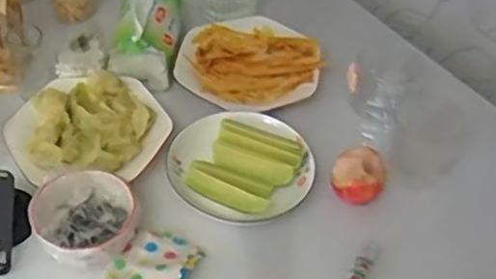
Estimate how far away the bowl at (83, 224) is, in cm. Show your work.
Edges: (28, 219), (138, 219)
Physical size ~ 12.3 cm
Size in pixels = 138 - 28 = 110 px
Focal length ~ 660 px
Distance = focal length * physical size / size in pixels = 660 * 12.3 / 110 = 73.8 cm
